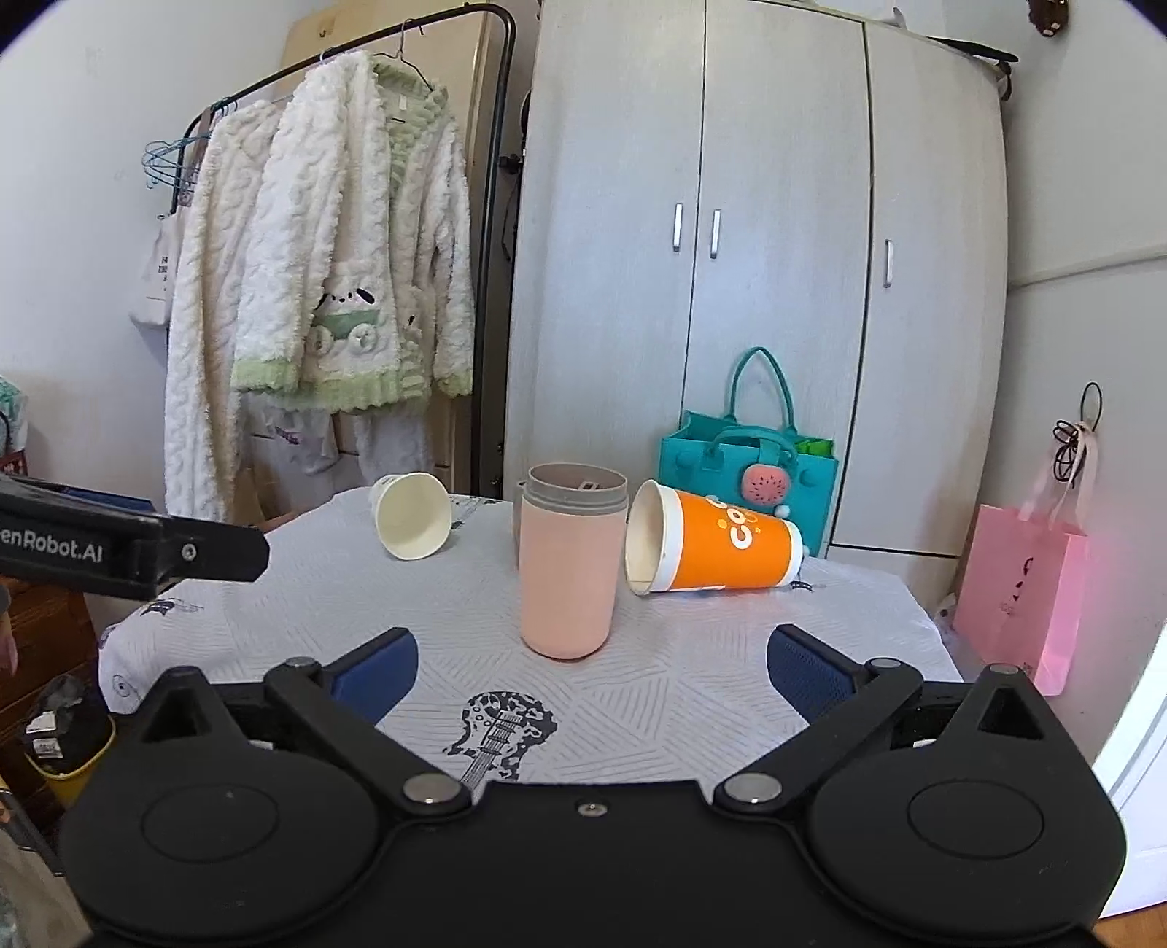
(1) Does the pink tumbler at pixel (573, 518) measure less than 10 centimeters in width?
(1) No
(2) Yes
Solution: (2)
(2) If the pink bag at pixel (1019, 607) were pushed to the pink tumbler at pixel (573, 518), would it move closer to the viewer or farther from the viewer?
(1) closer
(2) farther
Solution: (1)
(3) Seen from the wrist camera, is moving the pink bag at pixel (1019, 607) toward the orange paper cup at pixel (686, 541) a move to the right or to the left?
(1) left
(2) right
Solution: (1)
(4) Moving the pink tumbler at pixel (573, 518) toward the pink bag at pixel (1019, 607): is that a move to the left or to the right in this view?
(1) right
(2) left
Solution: (1)
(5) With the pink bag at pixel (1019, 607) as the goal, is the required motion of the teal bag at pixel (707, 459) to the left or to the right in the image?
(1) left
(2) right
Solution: (2)
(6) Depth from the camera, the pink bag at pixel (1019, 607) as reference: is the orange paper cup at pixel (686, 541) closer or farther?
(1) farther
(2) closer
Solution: (2)
